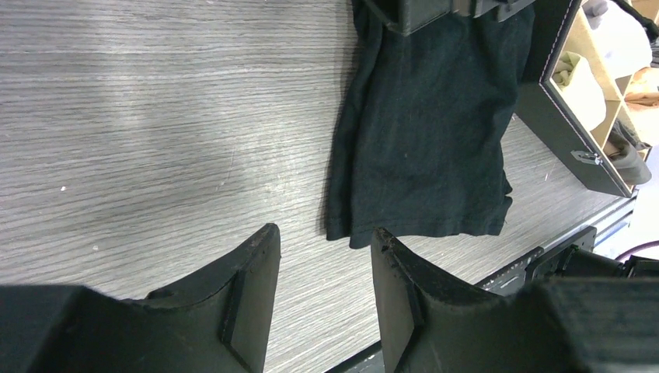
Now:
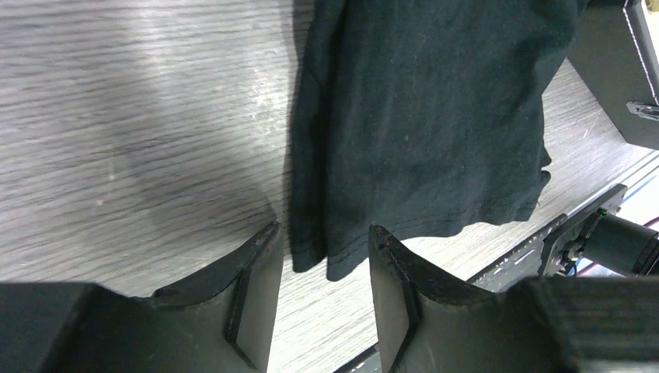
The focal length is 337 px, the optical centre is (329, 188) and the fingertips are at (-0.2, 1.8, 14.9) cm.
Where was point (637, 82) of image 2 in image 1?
[570, 134]
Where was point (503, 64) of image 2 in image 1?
[471, 114]
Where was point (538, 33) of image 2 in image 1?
[493, 96]
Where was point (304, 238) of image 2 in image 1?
[337, 214]
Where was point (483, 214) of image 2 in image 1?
[464, 226]
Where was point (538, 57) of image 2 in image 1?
[495, 111]
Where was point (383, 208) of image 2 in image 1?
[388, 200]
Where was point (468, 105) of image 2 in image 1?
[448, 140]
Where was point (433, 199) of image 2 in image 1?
[424, 202]
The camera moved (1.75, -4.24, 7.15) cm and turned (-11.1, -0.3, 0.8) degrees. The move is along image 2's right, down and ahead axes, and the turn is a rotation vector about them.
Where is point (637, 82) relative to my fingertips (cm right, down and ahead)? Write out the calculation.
In image 1: (570, 134)
Lens distortion: small
Corrected for the turn = (570, 134) rotated by (11.1, 0.3, -0.8) degrees = (584, 60)
Parallax in x = 584 - 637 = -53 px
Pixels from centre = 584 - 329 = 255 px
Depth = (focal length * move right - pixels from centre * move ahead) / parallax = (337 * 1.75 - 255 * 7.15) / (-53) = (589.75 - 1823.25) / (-53) = -1233.5 / (-53) = 23.3 cm
Right of the camera ≈ 21.6 cm
Down from the camera ≈ -7.4 cm
From the fingertips = (right, down, depth) - fingertips = (21.6, -7.4, 23.3) - (-0.2, 1.8, 14.9) = (21.8, -9.2, 8.4) cm
Is that point where the fingertips would close? no
